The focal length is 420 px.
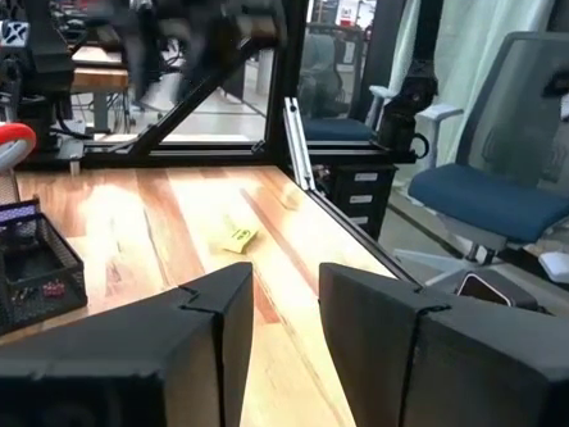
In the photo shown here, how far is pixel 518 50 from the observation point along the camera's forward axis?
185.6 cm

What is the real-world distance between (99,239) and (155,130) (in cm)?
24.0

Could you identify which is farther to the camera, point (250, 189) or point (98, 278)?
point (250, 189)

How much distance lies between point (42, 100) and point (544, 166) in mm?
1952

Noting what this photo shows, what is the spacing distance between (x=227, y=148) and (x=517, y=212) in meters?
1.34

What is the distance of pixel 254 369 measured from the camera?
0.950 ft

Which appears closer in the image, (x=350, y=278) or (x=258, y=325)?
(x=350, y=278)

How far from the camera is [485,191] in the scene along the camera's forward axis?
5.814ft

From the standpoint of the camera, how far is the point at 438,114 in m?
1.77

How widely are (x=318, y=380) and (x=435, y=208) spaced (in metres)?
1.61

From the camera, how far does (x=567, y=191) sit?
179.5cm

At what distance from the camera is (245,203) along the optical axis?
0.54 meters

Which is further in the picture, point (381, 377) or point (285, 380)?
point (285, 380)

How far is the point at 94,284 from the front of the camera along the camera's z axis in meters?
0.35

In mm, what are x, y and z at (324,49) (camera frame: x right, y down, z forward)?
(295, -1223, 3117)

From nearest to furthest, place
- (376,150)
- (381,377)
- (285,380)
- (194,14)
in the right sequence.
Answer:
(381,377), (285,380), (194,14), (376,150)

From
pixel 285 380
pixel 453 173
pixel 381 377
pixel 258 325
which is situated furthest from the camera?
pixel 453 173

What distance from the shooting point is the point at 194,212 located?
19.73 inches

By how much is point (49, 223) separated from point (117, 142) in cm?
28.6

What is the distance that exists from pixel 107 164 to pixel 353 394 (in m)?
0.59

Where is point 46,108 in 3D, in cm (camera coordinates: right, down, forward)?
(-32.6, -14.4, 54.3)

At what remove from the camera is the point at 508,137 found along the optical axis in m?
1.93

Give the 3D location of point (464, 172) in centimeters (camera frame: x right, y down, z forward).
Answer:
(81.8, -18.8, 195.7)
